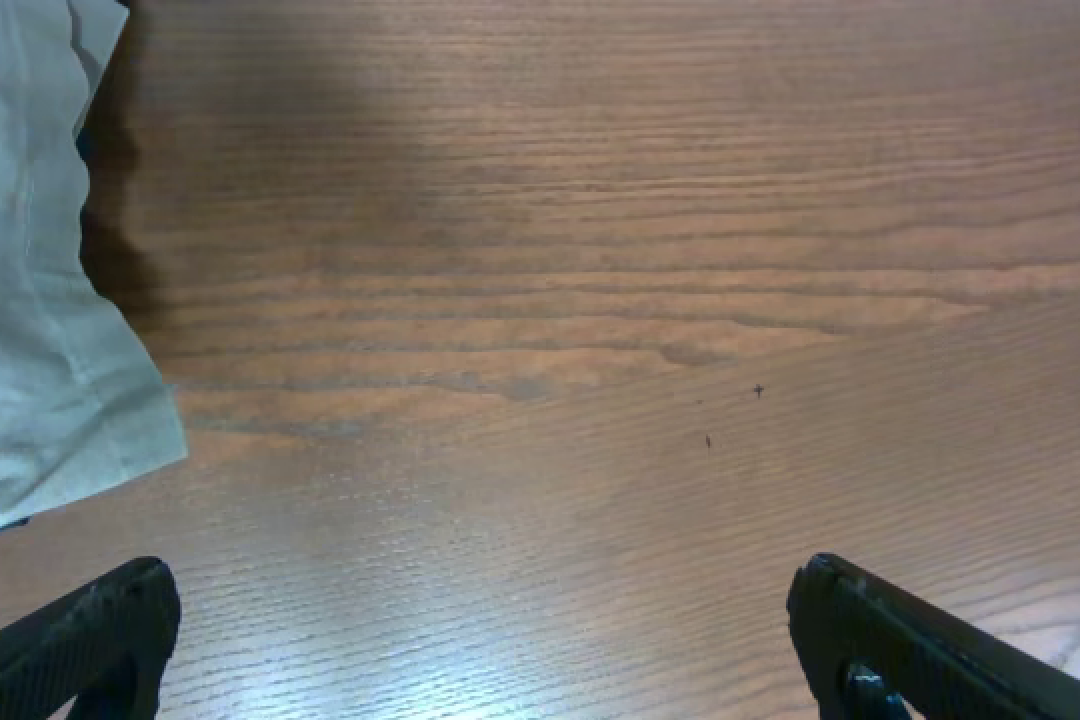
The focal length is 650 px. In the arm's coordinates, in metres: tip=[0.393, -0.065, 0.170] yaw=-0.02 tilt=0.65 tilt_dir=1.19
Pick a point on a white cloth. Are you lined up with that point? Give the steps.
White cloth: at (9, 407)
Going straight down, the gripper lands at: (367, 504)
Gap right in the image ≈ -0.103 m
Gap up in the image ≈ 0.031 m
Image right, in the arm's axes = (cos(yaw), sin(yaw)) = (cos(-0.02), sin(-0.02)) = (1.000, -0.020)
Image up, in the arm's axes = (-sin(yaw), cos(yaw)) = (0.020, 1.000)
Move = gap right × image right + gap up × image up = -0.103 × (1.000, -0.020) + 0.031 × (0.020, 1.000) = (-0.102, 0.033) m
Goal = tip + move = (0.393, -0.065) + (-0.102, 0.033) = (0.291, -0.032) m
Distance to move = √((-0.102)² + 0.033²) = 0.107 m
Lined up (within 0.02 m)? 0.107 ≥ 0.02, so no
